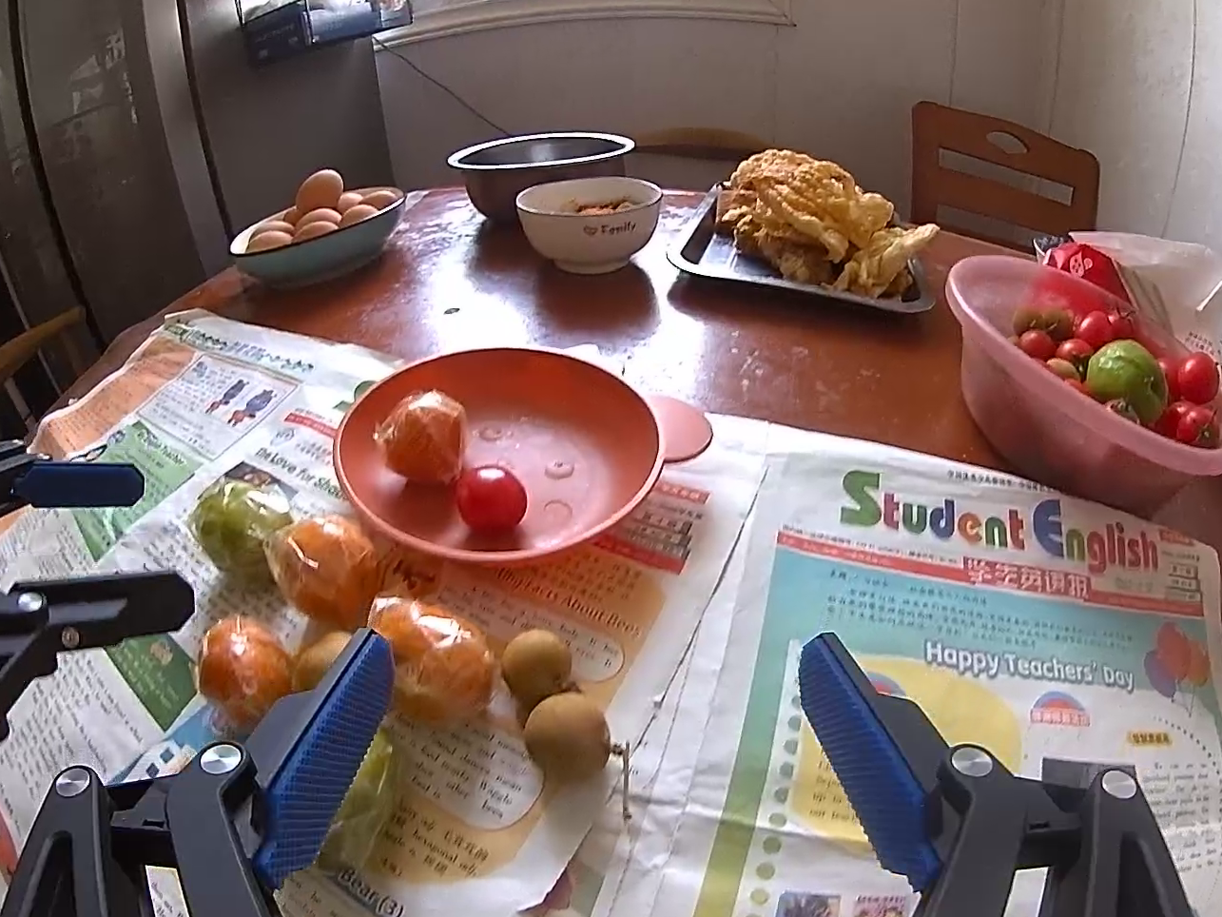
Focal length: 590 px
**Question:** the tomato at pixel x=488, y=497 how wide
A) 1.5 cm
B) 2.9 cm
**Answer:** B)

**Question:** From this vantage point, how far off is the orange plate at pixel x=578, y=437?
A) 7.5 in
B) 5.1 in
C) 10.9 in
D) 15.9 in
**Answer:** C)

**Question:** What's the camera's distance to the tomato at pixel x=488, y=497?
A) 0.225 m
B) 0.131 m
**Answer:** A)

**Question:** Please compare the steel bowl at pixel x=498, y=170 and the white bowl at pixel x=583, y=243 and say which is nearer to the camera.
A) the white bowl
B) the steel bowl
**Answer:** A)

